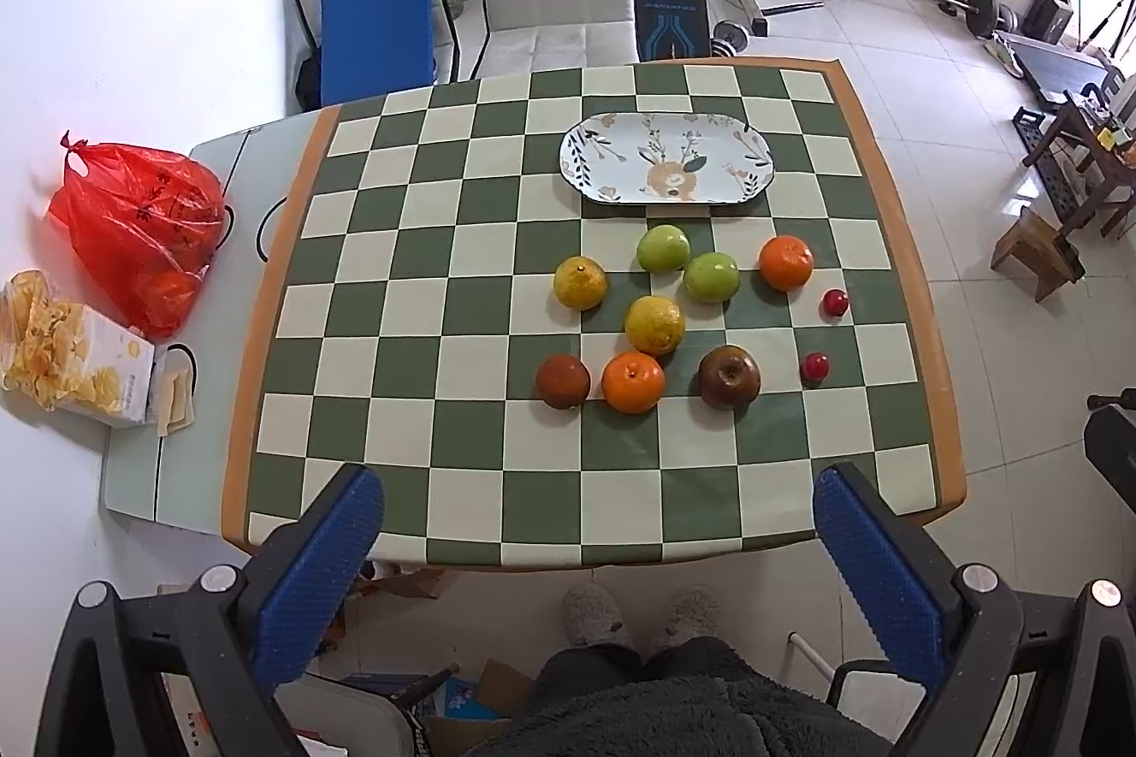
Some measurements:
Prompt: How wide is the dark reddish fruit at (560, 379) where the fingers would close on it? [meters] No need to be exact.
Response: 0.05 meters

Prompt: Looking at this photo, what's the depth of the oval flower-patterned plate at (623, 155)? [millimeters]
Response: 664 millimeters

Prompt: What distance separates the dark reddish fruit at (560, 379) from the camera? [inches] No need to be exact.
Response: 20 inches

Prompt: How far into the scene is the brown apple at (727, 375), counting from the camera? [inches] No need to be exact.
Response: 19 inches

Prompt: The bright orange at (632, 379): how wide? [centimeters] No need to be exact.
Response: 6 centimeters

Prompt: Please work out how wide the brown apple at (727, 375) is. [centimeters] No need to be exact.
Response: 6 centimeters

